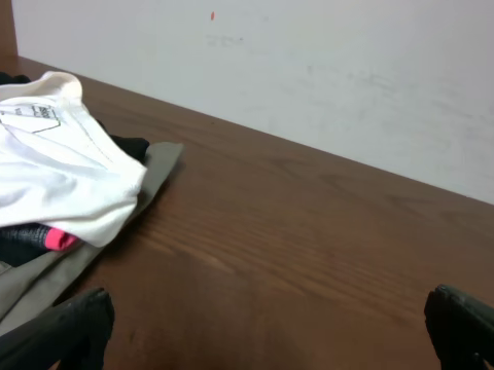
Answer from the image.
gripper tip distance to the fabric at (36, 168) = 0.22 m.
